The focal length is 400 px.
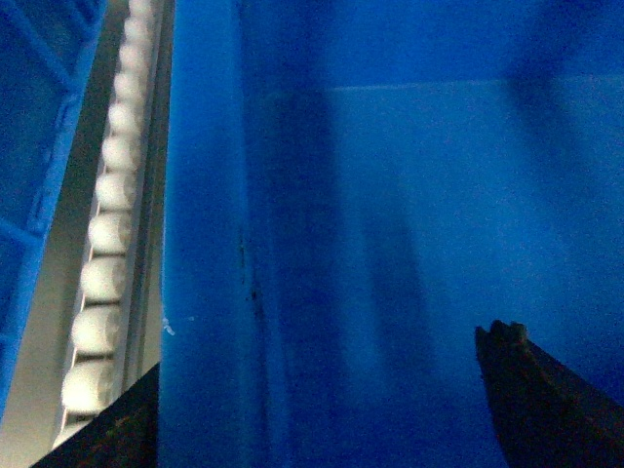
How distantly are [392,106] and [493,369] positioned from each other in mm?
223

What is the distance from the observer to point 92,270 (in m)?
0.265

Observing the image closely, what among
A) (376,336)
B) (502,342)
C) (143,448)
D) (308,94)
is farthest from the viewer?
(308,94)

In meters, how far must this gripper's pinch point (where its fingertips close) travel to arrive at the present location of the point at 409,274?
0.138

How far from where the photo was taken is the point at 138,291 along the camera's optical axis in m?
0.271

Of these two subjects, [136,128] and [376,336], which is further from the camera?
[136,128]

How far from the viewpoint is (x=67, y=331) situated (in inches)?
10.01

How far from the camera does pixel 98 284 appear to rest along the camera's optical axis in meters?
0.262

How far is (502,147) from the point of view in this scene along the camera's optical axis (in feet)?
0.899

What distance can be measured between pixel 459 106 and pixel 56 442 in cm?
33.4

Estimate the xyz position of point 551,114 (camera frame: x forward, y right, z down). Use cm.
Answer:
(28.2, 16.6, -9.3)

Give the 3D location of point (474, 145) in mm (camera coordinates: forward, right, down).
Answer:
(270, 105, -67)

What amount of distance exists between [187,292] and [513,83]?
314 millimetres

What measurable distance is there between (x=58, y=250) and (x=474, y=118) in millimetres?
307

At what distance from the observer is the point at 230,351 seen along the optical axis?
6.8 centimetres

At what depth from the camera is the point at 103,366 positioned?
0.244 metres

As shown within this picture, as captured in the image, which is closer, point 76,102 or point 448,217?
point 448,217

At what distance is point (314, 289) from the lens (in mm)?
258

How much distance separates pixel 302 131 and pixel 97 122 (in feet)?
0.570

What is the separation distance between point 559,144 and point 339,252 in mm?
183

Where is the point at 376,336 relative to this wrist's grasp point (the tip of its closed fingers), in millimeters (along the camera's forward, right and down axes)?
(121, 22, 31)

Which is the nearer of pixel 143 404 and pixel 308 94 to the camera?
pixel 143 404

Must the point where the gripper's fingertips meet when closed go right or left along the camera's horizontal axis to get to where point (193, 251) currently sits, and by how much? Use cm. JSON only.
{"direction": "left", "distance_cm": 3.3}

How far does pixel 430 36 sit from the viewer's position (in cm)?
27.6

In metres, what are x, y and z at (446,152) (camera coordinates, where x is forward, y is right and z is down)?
(0.267, 0.085, -0.061)

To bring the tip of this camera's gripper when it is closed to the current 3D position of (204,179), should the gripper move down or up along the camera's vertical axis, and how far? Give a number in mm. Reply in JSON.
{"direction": "up", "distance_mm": 35}

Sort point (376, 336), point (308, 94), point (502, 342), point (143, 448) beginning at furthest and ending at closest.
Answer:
1. point (308, 94)
2. point (376, 336)
3. point (502, 342)
4. point (143, 448)
